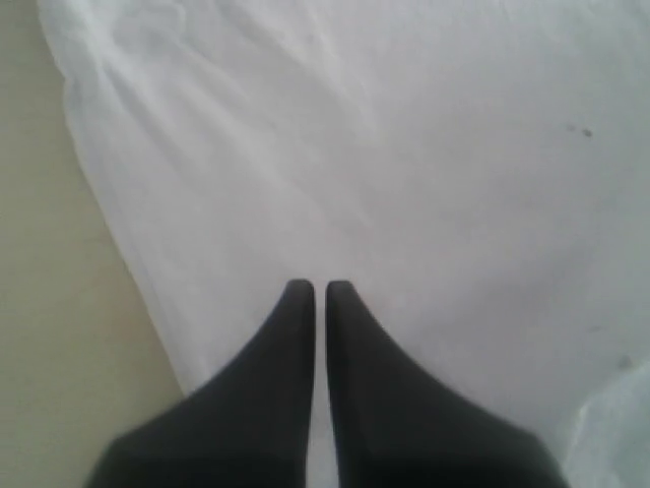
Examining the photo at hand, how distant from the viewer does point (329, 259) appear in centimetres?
19.1

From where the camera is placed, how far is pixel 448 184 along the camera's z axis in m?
0.21

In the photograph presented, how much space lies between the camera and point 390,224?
0.658 feet

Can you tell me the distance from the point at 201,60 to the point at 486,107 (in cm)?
12.3

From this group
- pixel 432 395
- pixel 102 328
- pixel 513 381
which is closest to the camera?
pixel 432 395

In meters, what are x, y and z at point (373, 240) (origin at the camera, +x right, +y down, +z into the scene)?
(0.020, 0.008, 0.197)

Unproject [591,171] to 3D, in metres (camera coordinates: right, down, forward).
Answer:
(0.124, -0.023, 0.234)

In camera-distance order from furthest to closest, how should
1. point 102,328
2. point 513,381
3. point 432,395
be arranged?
1. point 513,381
2. point 102,328
3. point 432,395

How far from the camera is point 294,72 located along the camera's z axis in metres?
0.20

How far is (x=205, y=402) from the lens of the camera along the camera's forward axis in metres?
0.07

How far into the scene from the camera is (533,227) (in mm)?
220

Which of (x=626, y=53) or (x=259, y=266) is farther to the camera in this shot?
(x=626, y=53)

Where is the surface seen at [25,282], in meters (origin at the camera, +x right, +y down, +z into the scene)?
(-0.095, 0.019, 0.161)

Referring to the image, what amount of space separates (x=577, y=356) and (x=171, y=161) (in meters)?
0.18

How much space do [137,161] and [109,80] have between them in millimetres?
30

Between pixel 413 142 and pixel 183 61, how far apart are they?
0.315 feet

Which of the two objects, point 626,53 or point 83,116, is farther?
point 626,53

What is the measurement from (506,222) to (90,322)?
6.55 inches

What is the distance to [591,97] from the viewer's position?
24.1 cm

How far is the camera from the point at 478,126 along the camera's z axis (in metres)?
0.22

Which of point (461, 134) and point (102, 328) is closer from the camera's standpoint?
point (102, 328)

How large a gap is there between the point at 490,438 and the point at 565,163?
0.650ft

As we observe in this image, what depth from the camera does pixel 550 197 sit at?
22.5 centimetres
